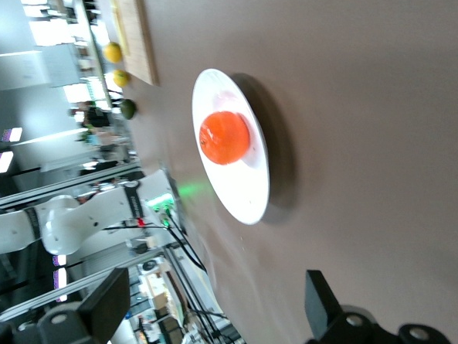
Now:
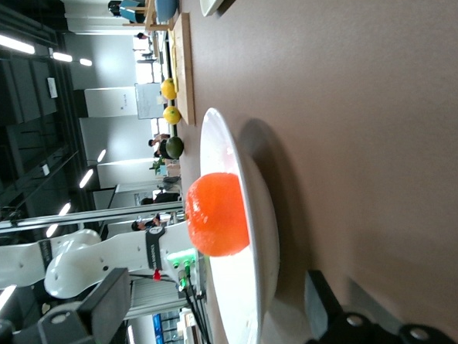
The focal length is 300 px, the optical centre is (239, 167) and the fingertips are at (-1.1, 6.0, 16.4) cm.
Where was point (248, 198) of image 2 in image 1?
[254, 117]
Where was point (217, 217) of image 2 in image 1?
[227, 137]
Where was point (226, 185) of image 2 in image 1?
[230, 117]
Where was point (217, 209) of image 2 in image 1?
[226, 132]
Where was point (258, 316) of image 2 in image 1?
[268, 186]
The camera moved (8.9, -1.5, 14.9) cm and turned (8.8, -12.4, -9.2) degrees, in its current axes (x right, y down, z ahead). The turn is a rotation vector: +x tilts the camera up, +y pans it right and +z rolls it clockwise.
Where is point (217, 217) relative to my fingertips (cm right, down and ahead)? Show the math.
Same point in image 1: (227, 137)
Lens distortion: small
Without the rotation = (227, 137) rotated by (-8.8, 12.4, 9.2) degrees = (294, 187)
Disparity in x = 294 - 217 = 77 px
Pixels from centre = 294 - 239 = 55 px
Depth = (focal length × move right - pixels from centre × move ahead) / disparity = (300 × 8.9 - 55 × 14.9) / 77 = (2670 - 819.5) / 77 = 1850.5 / 77 = 24.0 cm
Right of the camera = (x - centre x) × depth / focal length = (217 - 239) × 24.0 / 300 = -1.8 cm
Down from the camera = (y - centre y) × depth / focal length = (217 - 167) × 24.0 / 300 = 4.0 cm
Offset = (right, down, depth) - fingertips = (-1.8, 4.0, 24.0) - (-1.1, 6.0, 16.4) = (-0.7, -2.0, 7.6) cm
Would the fingertips close on that exact spot? no
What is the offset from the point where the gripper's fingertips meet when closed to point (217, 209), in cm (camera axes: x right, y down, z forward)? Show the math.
Same point in image 1: (226, 132)
Lens distortion: small
Without the rotation = (226, 132) rotated by (-8.8, 12.4, 9.2) degrees = (293, 182)
Disparity in x = 293 - 217 = 76 px
Pixels from centre = 293 - 239 = 54 px
Depth = (focal length × move right - pixels from centre × move ahead) / disparity = (300 × 8.9 - 54 × 14.9) / 76 = (2670 - 804.6) / 76 = 1865.4 / 76 = 24.5 cm
Right of the camera = (x - centre x) × depth / focal length = (217 - 239) × 24.5 / 300 = -1.8 cm
Down from the camera = (y - centre y) × depth / focal length = (209 - 167) × 24.5 / 300 = 3.4 cm
Offset = (right, down, depth) - fingertips = (-1.8, 3.4, 24.5) - (-1.1, 6.0, 16.4) = (-0.7, -2.6, 8.1) cm
Would the fingertips close on that exact spot? no
